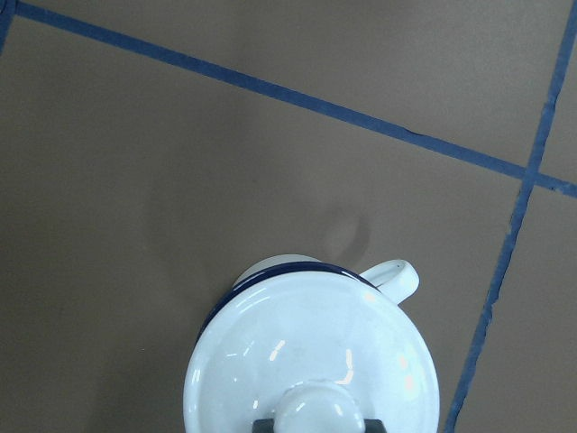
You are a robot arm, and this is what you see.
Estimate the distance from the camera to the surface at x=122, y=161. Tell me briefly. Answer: Depth: 0.298 m.
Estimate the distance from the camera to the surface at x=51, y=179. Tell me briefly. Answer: Depth: 0.295 m.
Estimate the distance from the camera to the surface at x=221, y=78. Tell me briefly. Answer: Depth: 0.300 m.
